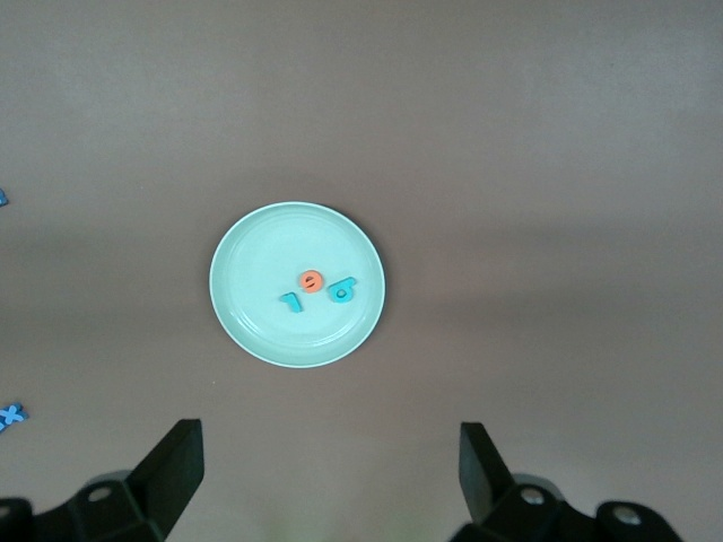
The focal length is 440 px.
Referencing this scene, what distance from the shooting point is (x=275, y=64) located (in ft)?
1.492

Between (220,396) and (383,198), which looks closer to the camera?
(383,198)

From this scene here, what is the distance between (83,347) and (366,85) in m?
0.467

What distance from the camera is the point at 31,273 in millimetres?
515

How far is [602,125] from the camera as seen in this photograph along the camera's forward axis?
47.7cm

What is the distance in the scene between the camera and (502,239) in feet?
1.679

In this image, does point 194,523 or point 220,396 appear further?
point 194,523

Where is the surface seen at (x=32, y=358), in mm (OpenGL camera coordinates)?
(-419, -108, -547)

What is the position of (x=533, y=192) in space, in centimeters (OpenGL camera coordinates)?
(19.3, 9.2, -49.7)

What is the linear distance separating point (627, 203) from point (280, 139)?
40.2cm

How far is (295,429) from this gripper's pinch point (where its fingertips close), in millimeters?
451

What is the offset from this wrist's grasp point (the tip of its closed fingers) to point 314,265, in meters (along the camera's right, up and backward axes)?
(-0.047, 0.068, -0.348)

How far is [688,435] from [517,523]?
0.666m

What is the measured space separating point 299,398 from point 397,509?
227 mm

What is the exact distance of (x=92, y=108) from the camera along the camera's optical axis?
18.28 inches

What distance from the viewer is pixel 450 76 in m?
0.461

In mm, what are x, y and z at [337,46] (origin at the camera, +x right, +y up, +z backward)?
(-28, 235, -451)

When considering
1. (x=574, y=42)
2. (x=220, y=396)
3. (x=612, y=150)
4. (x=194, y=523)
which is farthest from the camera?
(x=194, y=523)

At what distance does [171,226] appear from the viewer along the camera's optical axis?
50.2cm

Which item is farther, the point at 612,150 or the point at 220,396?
the point at 220,396

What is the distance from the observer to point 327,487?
0.610m

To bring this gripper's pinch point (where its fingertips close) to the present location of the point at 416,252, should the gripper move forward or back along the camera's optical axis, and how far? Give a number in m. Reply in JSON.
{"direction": "forward", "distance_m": 0.351}

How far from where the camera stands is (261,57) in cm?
45.3

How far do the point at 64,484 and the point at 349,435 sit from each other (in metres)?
0.404

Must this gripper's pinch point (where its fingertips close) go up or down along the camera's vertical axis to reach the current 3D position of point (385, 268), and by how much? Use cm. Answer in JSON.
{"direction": "up", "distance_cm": 6.5}

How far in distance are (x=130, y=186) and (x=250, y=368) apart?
0.257 m

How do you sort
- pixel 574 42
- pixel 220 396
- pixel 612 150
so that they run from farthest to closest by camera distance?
pixel 220 396 > pixel 612 150 > pixel 574 42
